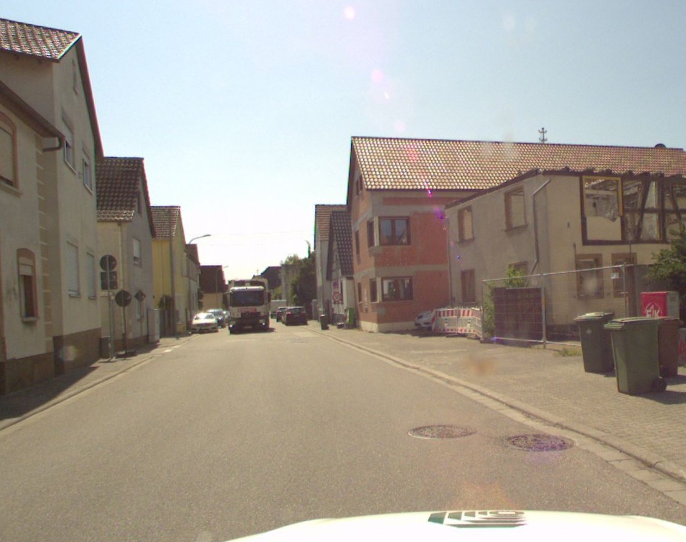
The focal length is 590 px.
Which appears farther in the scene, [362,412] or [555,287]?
[555,287]

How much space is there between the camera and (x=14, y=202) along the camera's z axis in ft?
47.6

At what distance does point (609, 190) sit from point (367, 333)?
14016mm

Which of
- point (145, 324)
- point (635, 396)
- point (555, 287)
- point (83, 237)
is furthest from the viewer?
point (145, 324)

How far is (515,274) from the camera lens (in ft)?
64.7

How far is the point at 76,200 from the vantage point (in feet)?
66.9

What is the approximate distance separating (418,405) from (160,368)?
10.9 m

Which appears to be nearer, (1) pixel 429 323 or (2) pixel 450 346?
(2) pixel 450 346

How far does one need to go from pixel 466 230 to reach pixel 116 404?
1773cm

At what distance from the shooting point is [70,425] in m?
8.83

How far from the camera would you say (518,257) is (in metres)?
19.5

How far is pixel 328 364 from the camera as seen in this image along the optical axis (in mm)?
15582

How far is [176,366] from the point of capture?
17943 millimetres

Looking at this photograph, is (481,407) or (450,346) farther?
(450,346)

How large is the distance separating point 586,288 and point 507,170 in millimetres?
11695

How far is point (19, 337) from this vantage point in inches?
565

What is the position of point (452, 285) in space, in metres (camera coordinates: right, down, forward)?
(4.94, 0.61, 25.17)

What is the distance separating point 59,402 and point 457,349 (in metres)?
9.74

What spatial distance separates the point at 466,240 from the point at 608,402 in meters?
16.5

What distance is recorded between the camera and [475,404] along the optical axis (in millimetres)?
8233

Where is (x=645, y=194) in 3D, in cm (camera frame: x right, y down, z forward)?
(1034, -262, 1845)

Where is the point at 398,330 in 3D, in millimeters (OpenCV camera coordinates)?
(2982, 2929, 29219)

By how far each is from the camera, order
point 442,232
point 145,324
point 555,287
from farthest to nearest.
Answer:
point 145,324 > point 442,232 > point 555,287
